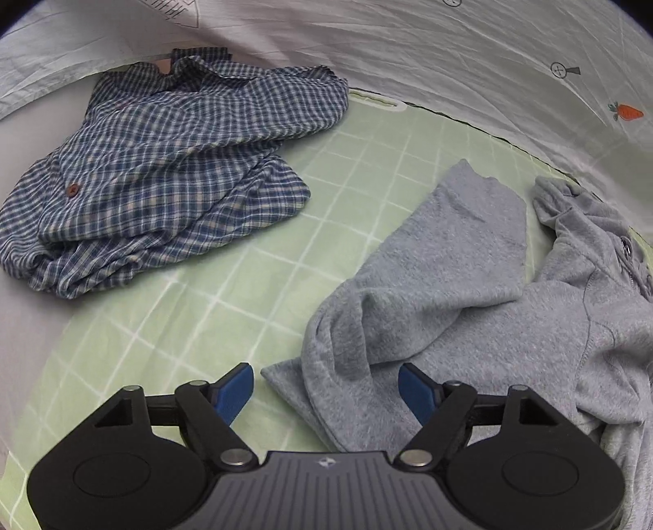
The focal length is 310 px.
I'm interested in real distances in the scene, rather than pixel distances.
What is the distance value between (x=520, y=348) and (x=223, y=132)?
0.914ft

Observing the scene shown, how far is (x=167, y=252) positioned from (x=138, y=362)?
76 millimetres

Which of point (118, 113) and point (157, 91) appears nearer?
point (118, 113)

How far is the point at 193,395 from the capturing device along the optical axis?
3.49 inches

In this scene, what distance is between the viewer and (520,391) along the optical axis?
83 millimetres

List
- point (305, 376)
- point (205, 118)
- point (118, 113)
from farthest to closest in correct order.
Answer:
point (205, 118)
point (118, 113)
point (305, 376)

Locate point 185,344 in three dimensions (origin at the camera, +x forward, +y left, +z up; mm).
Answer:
(171, 86, -29)

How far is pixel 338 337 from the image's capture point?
0.471ft

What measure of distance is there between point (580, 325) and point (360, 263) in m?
0.169

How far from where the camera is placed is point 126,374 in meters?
0.155

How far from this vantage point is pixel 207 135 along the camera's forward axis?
20.8 centimetres

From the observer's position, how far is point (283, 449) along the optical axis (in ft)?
0.488

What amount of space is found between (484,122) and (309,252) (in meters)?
0.391

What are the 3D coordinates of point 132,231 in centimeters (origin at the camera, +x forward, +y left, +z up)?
(17.4, 13.2, 4.5)

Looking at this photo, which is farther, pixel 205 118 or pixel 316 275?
pixel 205 118

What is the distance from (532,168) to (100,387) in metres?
0.543

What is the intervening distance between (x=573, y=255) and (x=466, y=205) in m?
0.117

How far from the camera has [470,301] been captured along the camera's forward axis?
0.543ft

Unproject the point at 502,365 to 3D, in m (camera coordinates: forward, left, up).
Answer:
(0.164, -0.110, -0.042)

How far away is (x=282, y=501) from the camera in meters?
0.048

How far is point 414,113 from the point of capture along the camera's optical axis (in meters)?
0.357

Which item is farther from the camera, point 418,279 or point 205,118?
point 205,118

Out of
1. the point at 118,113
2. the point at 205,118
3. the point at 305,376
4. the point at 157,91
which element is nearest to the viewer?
the point at 305,376
